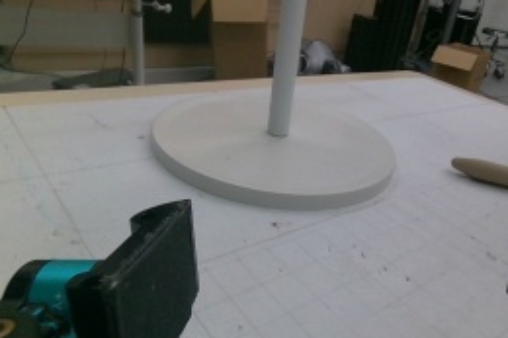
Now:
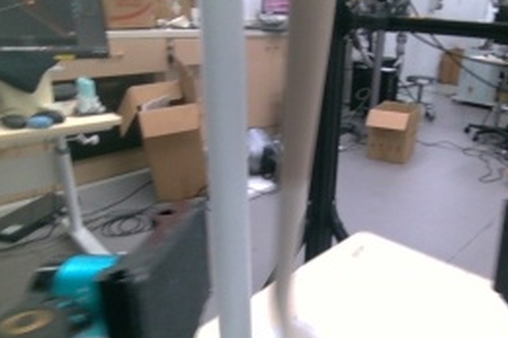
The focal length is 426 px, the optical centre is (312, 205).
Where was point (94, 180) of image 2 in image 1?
[160, 66]
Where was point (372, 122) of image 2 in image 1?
[437, 58]
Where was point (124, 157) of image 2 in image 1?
[191, 49]
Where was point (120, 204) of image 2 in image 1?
hidden
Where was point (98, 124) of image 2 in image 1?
out of view
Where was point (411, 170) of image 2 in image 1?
hidden
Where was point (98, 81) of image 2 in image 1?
out of view
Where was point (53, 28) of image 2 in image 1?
out of view
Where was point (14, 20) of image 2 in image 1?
out of view
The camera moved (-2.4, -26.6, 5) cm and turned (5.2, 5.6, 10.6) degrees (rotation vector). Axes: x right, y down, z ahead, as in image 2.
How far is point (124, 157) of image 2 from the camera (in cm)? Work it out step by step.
In image 1: (191, 49)
Lens distortion: small
Without the rotation = (191, 49) rotated by (-5.2, -5.6, -10.6) degrees = (125, 115)
Disparity in y = 115 - 157 = -42 px
Pixels from centre = 115 - 205 = -90 px
Depth = (focal length * move down - pixels from centre * move ahead) / disparity = (426 * (-26.6) - (-90) * 5) / (-42) = (-11331.6 - (-450)) / (-42) = -10881.6 / (-42) = 259.1 cm
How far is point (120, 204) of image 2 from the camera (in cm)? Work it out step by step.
In image 1: hidden, so can't triangulate
Depth by eye: about 223.8 cm
